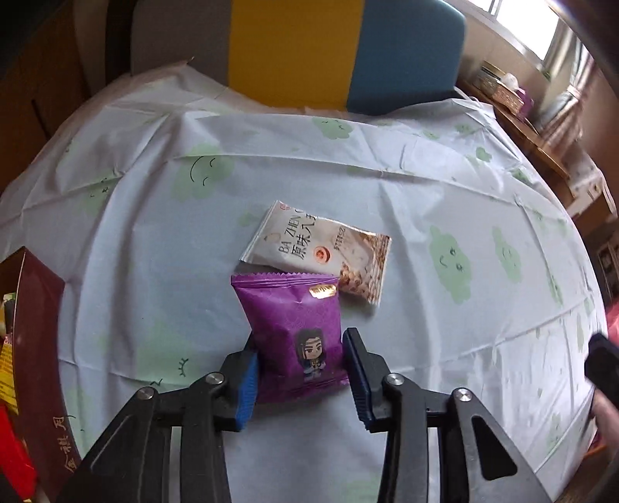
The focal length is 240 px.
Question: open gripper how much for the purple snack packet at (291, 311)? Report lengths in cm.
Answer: 3.9cm

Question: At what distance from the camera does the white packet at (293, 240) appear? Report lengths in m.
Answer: 0.141m

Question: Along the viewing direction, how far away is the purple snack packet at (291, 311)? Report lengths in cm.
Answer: 9.5cm

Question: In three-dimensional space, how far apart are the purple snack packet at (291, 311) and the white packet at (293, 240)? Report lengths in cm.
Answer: 5.7cm

